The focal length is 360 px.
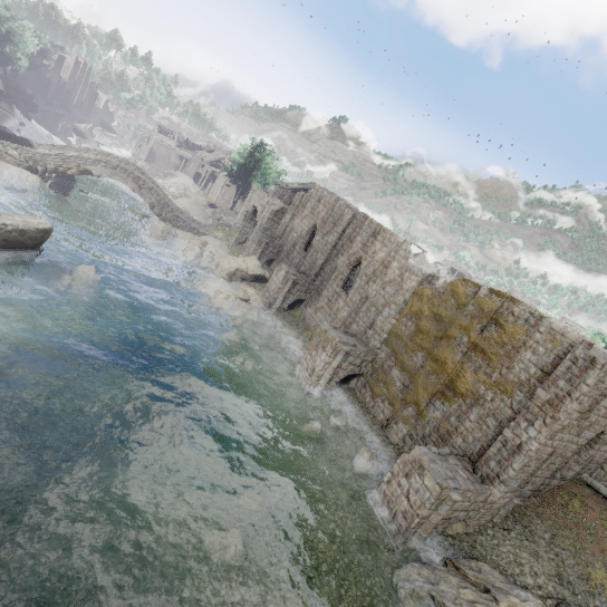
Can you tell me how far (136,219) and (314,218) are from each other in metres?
19.2

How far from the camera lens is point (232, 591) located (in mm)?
10162

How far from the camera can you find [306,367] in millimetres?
22018

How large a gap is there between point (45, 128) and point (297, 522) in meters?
69.5

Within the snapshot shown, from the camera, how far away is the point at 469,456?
16.0 meters

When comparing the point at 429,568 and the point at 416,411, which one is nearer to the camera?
the point at 429,568

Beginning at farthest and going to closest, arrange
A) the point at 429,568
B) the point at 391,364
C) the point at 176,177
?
1. the point at 176,177
2. the point at 391,364
3. the point at 429,568

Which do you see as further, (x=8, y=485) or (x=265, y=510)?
(x=265, y=510)

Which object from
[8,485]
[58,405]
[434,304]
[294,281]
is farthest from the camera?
[294,281]

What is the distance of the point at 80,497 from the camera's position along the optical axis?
35.4 feet

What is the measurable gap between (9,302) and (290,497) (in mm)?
15315

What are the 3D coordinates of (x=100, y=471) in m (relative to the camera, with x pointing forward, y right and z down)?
(11.85, -6.46, 5.34)

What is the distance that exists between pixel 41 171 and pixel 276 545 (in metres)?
35.0

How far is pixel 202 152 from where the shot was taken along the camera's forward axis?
78.2 meters

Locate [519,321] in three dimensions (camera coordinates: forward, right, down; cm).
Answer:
(1598, 983, 81)

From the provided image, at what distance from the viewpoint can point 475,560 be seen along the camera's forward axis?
43.6ft

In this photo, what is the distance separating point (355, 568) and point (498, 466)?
23.1 feet

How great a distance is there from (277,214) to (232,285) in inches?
554

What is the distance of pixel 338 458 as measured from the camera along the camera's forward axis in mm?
17006

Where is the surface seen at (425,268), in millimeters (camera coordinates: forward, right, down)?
(64220, 22352, -6523)

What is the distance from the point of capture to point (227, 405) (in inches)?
695

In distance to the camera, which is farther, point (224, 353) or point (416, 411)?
point (224, 353)

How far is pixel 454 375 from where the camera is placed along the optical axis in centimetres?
1763
